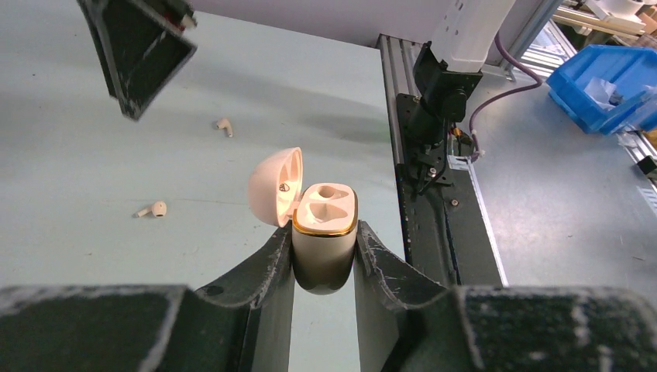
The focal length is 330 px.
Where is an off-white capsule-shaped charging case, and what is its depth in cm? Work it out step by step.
Pixel: (320, 209)
Endpoints: (273, 155), (349, 272)
Apparent span = sqrt((349 - 273)^2 + (272 - 155)^2) = 140 px
Physical span: about 5.0 cm
Distance = focal length * physical span / apparent span = 330 * 5.0 / 140 = 11.8 cm
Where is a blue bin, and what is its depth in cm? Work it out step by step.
Pixel: (624, 65)
Endpoints: (601, 46), (601, 132)
Apparent span = 132 - 46 = 86 px
Physical span: about 17.7 cm
Distance = focal length * physical span / apparent span = 330 * 17.7 / 86 = 67.9 cm
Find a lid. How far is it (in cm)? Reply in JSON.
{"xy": [276, 176], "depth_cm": 11.1}
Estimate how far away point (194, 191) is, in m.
0.40
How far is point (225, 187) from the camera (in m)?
0.42
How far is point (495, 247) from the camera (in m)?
0.45
